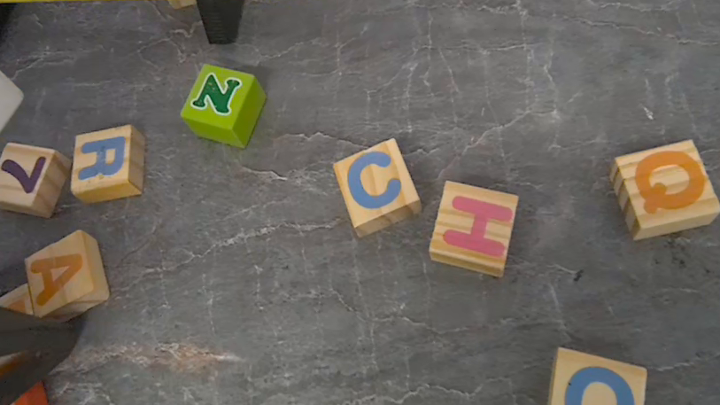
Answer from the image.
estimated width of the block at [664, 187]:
3.3 centimeters
